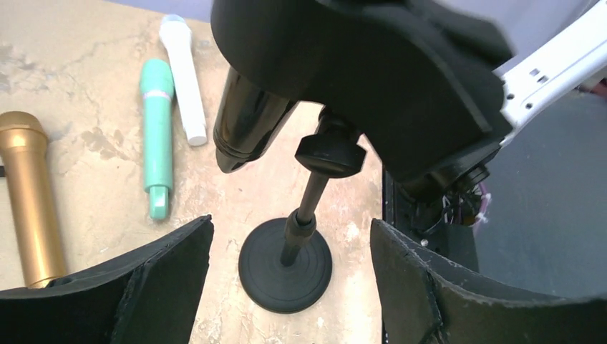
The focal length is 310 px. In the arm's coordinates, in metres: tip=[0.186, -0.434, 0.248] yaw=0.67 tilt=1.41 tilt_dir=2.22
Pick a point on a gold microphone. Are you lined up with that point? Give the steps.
Gold microphone: pixel (23, 140)
Where the gripper would land if lowered vertically: (274, 303)
Offset right in the picture ~ -0.297 m
Offset up in the picture ~ 0.163 m
Picture right, in the arm's axes = (cos(yaw), sin(yaw)) = (cos(0.67), sin(0.67)) = (0.784, 0.621)
Picture up, in the arm's axes = (-sin(yaw), cos(yaw)) = (-0.621, 0.784)
Move = offset right * picture right + offset up * picture up = -0.297 * (0.784, 0.621) + 0.163 * (-0.621, 0.784) = (-0.334, -0.057) m
Goal = tip + move = (0.186, -0.434) + (-0.334, -0.057) = (-0.148, -0.491) m
Distance to move = sqrt((-0.334)**2 + (-0.057)**2) = 0.339 m
Lined up (within 0.02 m)? 0.339 >= 0.02, so no
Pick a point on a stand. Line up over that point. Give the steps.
Stand: pixel (285, 261)
Where the gripper would land if lowered vertically: (274, 303)
Offset right in the picture ~ 0.009 m
Offset up in the picture ~ 0.042 m
Picture right, in the arm's axes = (cos(yaw), sin(yaw)) = (cos(0.67), sin(0.67)) = (0.784, 0.621)
Picture up, in the arm's axes = (-sin(yaw), cos(yaw)) = (-0.621, 0.784)
Move = offset right * picture right + offset up * picture up = 0.009 * (0.784, 0.621) + 0.042 * (-0.621, 0.784) = (-0.019, 0.039) m
Goal = tip + move = (0.186, -0.434) + (-0.019, 0.039) = (0.167, -0.395) m
Distance to move = sqrt((-0.019)**2 + 0.039**2) = 0.043 m
Lined up to begin with (within 0.02 m)? 0.043 >= 0.02, so no
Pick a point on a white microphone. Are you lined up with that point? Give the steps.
White microphone: pixel (175, 32)
Where the gripper would land if lowered vertically: (274, 303)
Offset right in the picture ~ -0.173 m
Offset up in the picture ~ 0.376 m
Picture right, in the arm's axes = (cos(yaw), sin(yaw)) = (cos(0.67), sin(0.67)) = (0.784, 0.621)
Picture up, in the arm's axes = (-sin(yaw), cos(yaw)) = (-0.621, 0.784)
Move = offset right * picture right + offset up * picture up = -0.173 * (0.784, 0.621) + 0.376 * (-0.621, 0.784) = (-0.369, 0.187) m
Goal = tip + move = (0.186, -0.434) + (-0.369, 0.187) = (-0.183, -0.247) m
Distance to move = sqrt((-0.369)**2 + 0.187**2) = 0.414 m
Lined up (within 0.02 m)? 0.414 >= 0.02, so no
